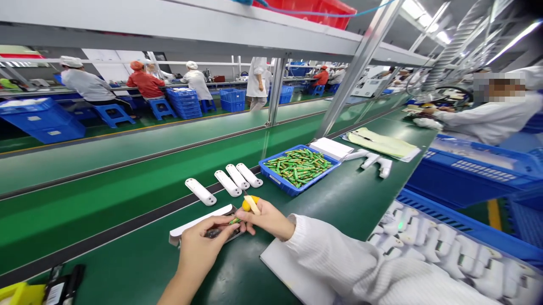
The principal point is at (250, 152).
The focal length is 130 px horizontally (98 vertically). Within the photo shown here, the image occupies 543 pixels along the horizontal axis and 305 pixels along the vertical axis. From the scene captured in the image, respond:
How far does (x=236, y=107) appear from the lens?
322.0 cm

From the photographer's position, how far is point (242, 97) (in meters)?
3.167

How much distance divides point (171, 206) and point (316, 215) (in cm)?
41.4

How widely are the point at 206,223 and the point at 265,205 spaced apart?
115 millimetres

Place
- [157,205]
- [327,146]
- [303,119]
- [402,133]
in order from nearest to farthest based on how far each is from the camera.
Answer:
[157,205], [327,146], [303,119], [402,133]

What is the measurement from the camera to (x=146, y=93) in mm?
2410

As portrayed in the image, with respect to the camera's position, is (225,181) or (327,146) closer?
(225,181)

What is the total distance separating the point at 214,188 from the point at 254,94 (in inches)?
100.93

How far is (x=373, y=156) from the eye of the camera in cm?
57.2

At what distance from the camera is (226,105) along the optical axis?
10.477 feet

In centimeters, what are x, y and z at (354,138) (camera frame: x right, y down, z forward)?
(58.5, -10.6, 74.7)

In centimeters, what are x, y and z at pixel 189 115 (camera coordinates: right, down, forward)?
(-131.9, -105.7, 285.9)

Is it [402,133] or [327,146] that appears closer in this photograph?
[327,146]

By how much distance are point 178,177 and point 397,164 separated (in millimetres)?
913

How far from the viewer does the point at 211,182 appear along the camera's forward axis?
1.492 feet

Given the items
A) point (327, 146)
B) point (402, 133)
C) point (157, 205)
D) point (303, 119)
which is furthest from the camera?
point (402, 133)

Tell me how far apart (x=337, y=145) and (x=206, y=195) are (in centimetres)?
54.3

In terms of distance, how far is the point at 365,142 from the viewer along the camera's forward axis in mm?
715

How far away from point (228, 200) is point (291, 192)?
0.657ft

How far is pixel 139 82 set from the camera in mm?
2193

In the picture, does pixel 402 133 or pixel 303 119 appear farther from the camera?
pixel 402 133

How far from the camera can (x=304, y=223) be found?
253mm

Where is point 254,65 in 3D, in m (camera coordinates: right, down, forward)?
(0.055, -1.770, 2.009)
